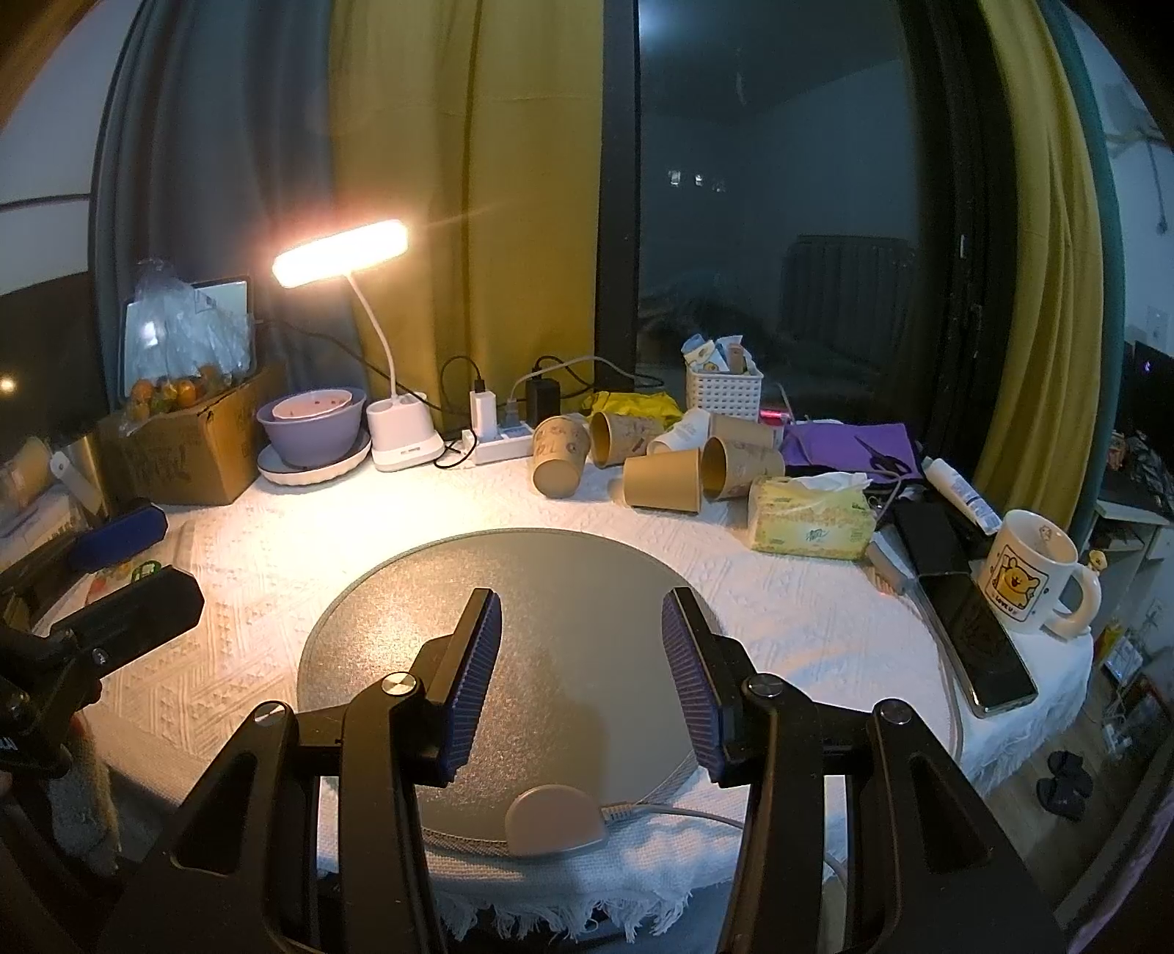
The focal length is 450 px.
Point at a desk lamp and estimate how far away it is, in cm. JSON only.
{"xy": [405, 439], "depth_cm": 60.4}
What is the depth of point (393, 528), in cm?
44.9
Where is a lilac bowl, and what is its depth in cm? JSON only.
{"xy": [303, 442], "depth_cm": 50.4}
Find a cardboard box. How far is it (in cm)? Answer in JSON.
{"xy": [197, 455], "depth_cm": 41.7}
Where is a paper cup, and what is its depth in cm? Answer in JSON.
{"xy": [560, 439], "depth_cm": 51.4}
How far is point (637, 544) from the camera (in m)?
0.428
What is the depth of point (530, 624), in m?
0.328
